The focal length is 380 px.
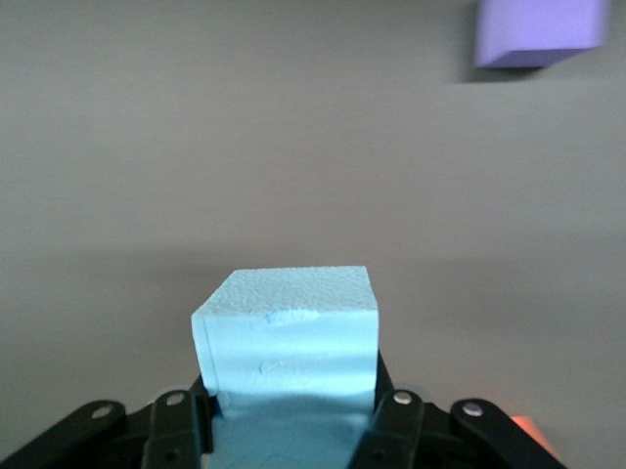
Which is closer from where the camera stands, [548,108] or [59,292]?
[548,108]

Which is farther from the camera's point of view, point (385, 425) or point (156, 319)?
point (156, 319)

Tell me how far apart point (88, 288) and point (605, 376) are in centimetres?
54.0

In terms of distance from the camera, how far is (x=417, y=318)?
0.380 metres

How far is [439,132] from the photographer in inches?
13.50

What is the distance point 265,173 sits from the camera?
357mm

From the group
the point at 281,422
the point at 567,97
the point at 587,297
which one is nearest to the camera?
the point at 281,422

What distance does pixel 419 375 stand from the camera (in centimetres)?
39.3

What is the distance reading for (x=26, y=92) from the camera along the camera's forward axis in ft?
1.154

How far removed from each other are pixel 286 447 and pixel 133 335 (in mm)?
330

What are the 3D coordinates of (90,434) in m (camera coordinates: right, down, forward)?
(-0.060, 0.053, 0.100)

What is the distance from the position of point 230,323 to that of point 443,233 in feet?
0.941

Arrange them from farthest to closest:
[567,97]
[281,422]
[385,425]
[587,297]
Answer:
[587,297] → [567,97] → [281,422] → [385,425]

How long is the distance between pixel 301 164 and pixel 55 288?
288mm

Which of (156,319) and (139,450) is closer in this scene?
(139,450)

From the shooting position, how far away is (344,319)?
4.56 inches

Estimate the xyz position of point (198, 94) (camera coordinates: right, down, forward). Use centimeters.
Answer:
(-10.8, -13.0, 34.5)

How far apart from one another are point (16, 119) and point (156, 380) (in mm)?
295

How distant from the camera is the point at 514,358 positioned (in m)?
0.385

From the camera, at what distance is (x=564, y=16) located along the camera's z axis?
270 millimetres

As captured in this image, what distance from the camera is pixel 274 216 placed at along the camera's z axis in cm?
36.5

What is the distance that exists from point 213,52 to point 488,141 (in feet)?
0.856

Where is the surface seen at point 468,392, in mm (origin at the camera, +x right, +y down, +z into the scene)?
(160, 164, 394)
